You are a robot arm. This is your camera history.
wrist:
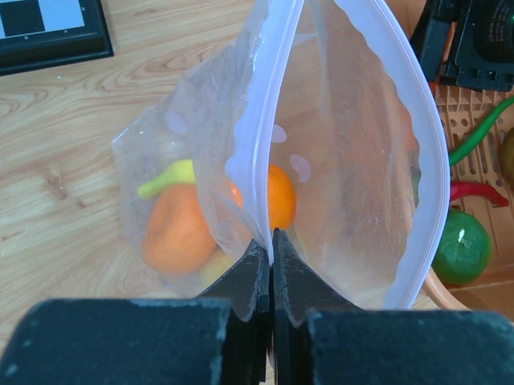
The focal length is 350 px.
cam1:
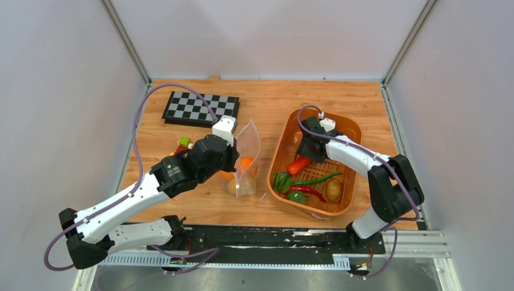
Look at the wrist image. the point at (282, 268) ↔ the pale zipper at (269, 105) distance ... 2.2 in
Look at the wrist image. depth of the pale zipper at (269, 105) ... 4.7 in
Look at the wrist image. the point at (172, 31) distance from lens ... 15.7 in
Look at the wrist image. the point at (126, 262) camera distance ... 14.1 in
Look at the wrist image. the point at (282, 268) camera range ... 3.9 in
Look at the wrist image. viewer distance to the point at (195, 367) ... 1.2 in
